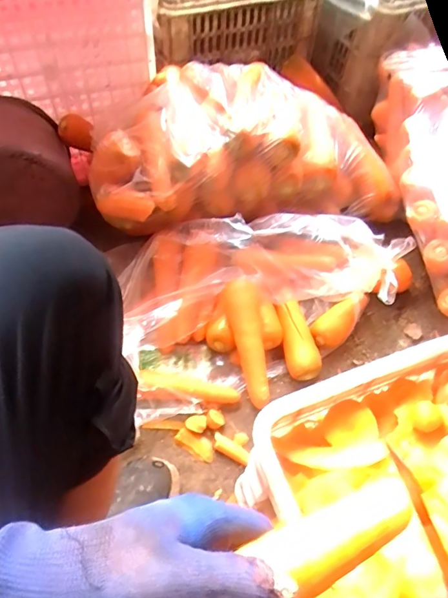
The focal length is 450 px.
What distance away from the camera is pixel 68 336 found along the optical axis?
1.056 ft

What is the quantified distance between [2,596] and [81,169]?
2.466ft

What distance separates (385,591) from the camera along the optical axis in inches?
13.12

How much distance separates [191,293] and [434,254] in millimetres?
381

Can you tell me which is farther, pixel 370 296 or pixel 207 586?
pixel 370 296

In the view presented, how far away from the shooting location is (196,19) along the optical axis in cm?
75.4

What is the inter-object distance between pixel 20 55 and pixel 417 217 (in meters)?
0.651

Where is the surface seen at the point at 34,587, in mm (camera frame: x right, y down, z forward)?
(-87, 133, 208)

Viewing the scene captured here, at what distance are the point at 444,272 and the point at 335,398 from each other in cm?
38.5

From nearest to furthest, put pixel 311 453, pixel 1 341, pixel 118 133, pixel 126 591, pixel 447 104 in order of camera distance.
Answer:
pixel 126 591 < pixel 1 341 < pixel 311 453 < pixel 118 133 < pixel 447 104

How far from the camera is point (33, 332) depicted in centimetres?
30.6

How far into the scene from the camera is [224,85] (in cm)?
71.3

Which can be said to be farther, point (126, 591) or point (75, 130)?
point (75, 130)

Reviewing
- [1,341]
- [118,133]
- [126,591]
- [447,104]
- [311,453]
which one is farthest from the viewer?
[447,104]

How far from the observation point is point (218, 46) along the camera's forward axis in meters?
0.812

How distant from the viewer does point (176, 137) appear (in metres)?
0.669

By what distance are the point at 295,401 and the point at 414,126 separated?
1.845ft

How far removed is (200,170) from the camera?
0.674 m

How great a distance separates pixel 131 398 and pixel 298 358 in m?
0.387

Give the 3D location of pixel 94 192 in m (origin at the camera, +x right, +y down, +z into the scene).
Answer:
(-0.199, -0.164, 0.693)

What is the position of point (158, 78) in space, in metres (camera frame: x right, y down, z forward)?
(-0.108, -0.363, 0.743)

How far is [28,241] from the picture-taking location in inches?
12.80

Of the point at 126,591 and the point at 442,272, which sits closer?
the point at 126,591
